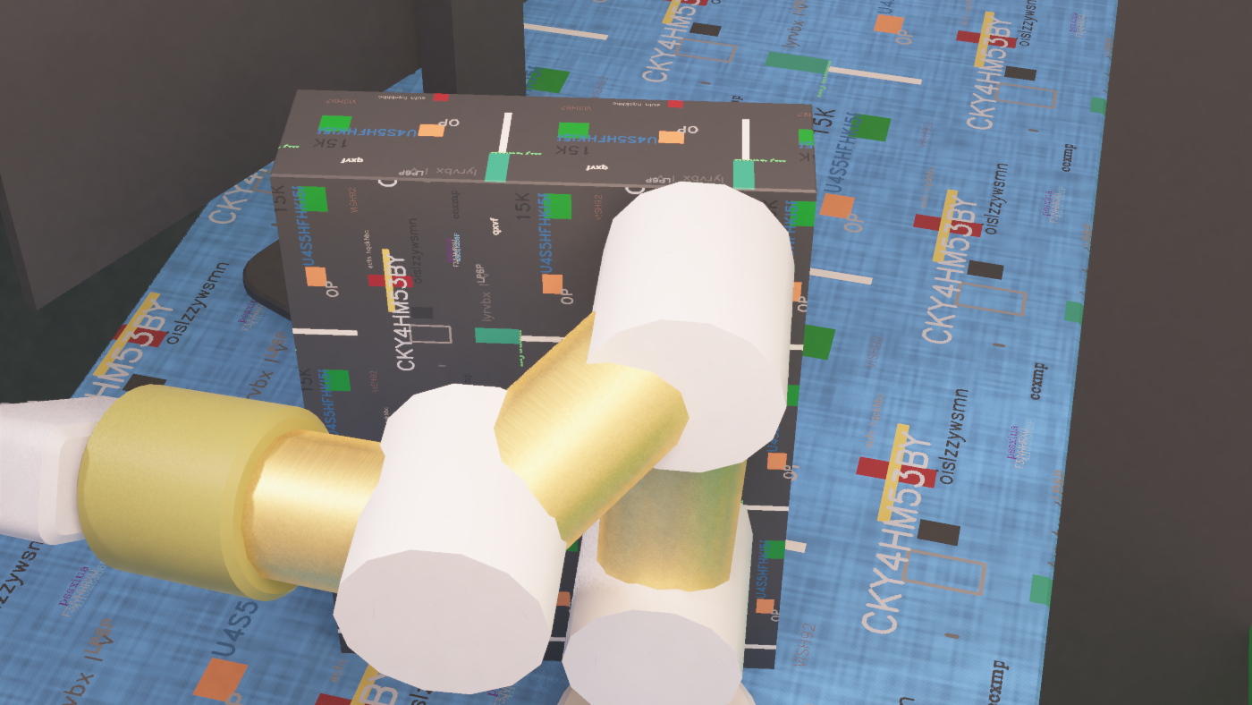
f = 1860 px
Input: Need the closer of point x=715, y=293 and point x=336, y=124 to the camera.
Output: point x=715, y=293
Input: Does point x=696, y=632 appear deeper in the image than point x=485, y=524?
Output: Yes
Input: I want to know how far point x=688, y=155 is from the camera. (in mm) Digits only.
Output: 702
